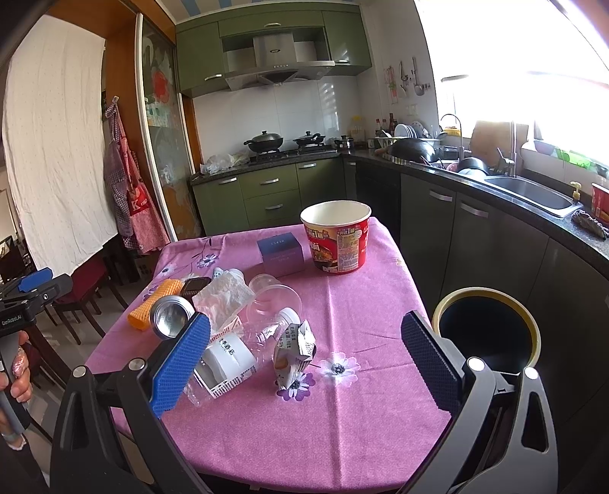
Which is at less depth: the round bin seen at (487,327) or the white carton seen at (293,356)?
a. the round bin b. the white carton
b.

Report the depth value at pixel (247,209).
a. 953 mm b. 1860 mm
b.

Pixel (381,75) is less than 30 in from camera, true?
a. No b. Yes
a.

